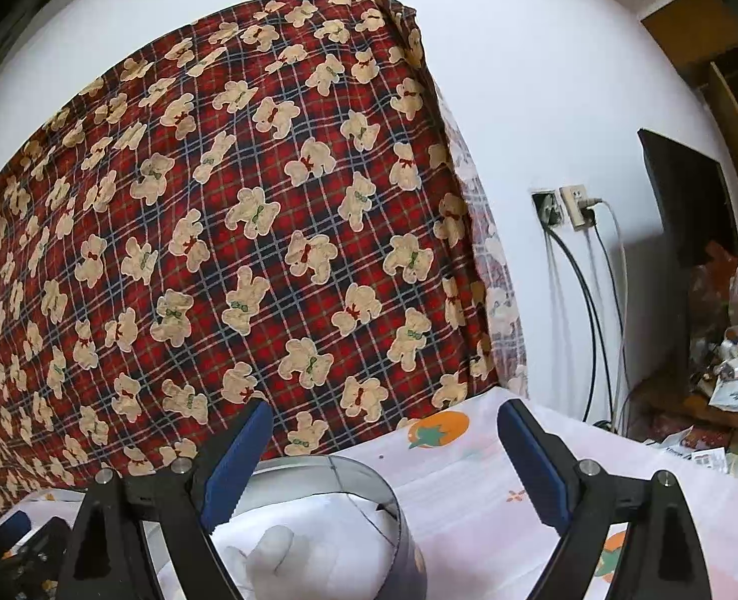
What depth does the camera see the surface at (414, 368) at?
17.2 inches
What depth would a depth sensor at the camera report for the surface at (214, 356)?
14.5 inches
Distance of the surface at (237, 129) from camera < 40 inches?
yes
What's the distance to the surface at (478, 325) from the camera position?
17.1 inches
